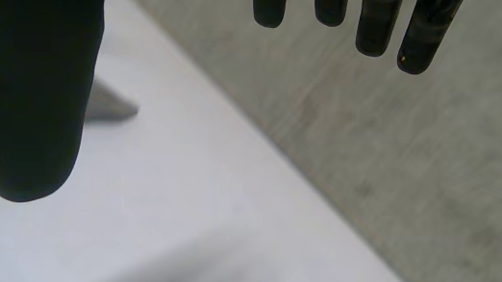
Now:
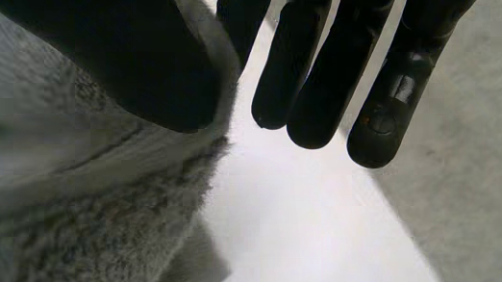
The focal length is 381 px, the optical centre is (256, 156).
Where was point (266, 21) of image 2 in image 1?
[284, 157]
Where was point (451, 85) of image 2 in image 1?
[473, 198]
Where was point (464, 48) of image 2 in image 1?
[477, 165]
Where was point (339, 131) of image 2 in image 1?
[373, 252]
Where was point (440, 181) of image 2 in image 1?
out of view
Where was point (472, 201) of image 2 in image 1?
out of view
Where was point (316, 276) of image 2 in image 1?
out of view
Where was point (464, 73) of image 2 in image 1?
[483, 187]
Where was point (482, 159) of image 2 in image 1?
out of view
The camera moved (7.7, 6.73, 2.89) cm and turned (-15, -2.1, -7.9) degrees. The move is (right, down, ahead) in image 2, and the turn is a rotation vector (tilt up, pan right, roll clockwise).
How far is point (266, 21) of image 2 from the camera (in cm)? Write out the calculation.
In image 1: (284, 157)
Lens distortion: small
Corrected for the turn = (284, 157) rotated by (15, 2.1, 7.9) degrees = (306, 60)
Shift in x = 306 - 266 = 40 px
Pixels from centre = 306 - 256 = 50 px
Depth = (focal length · move right - pixels from centre · move ahead) / shift = (381 · 7.7 - 50 · 2.89) / 40 = (2933.7 - 144.5) / 40 = 2789.2 / 40 = 69.7 cm
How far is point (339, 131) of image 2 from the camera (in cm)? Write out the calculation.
In image 1: (373, 252)
Lens distortion: small
Corrected for the turn = (373, 252) rotated by (15, 2.1, 7.9) degrees = (377, 167)
Shift in x = 377 - 339 = 38 px
Pixels from centre = 377 - 256 = 121 px
Depth = (focal length · move right - pixels from centre · move ahead) / shift = (381 · 7.7 - 121 · 2.89) / 38 = (2933.7 - 349.69) / 38 = 2584.01 / 38 = 68.0 cm
